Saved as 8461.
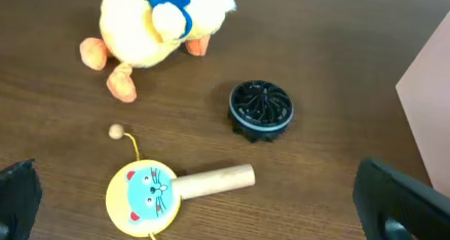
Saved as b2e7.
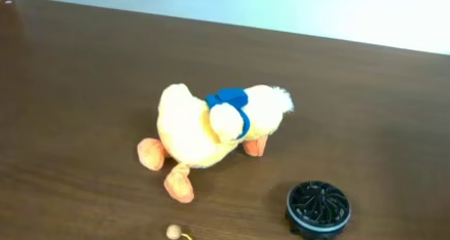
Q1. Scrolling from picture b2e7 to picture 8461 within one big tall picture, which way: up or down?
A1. down

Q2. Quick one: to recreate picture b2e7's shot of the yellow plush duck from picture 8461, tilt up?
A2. yes

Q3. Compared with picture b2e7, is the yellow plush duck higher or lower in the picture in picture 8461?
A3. higher

